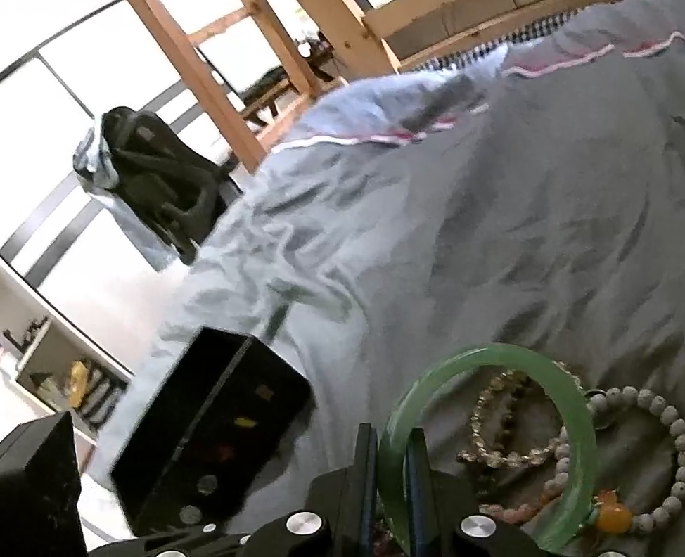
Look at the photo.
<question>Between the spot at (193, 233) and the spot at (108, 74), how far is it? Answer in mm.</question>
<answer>around 1444 mm</answer>
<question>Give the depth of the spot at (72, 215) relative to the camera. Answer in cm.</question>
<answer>around 193.5 cm</answer>
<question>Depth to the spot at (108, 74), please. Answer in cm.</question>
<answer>around 210.1 cm</answer>
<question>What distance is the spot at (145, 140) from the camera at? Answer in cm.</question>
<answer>around 140.2 cm</answer>
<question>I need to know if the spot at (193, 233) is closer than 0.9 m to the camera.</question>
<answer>nope</answer>
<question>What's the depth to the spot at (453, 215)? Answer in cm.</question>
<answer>around 34.0 cm</answer>
